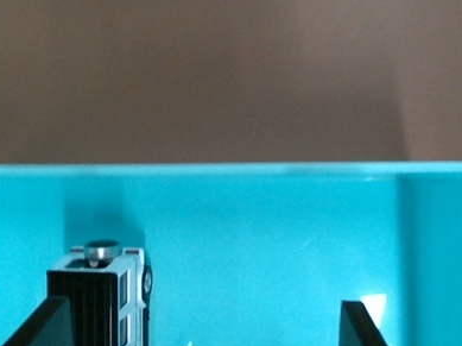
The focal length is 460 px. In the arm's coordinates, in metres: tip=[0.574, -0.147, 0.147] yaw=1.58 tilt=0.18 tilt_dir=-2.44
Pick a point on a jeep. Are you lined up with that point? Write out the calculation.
Jeep: at (101, 333)
Spot straight below the gripper: (245, 239)
Gap right in the image ≈ -0.068 m
Gap up in the image ≈ -0.035 m
Image right, in the arm's axes = (cos(yaw), sin(yaw)) = (cos(1.58), sin(1.58)) = (-0.009, 1.000)
Image up, in the arm's axes = (-sin(yaw), cos(yaw)) = (-1.000, -0.009)
Move = gap right × image right + gap up × image up = -0.068 × (-0.009, 1.000) + (-0.035) × (-1.000, -0.009) = (0.036, -0.068) m
Goal = tip + move = (0.574, -0.147) + (0.036, -0.068) = (0.610, -0.215) m
Distance to move = √(0.036² + (-0.068)²) = 0.077 m
Lined up (within 0.02 m)? 0.077 ≥ 0.02, so no
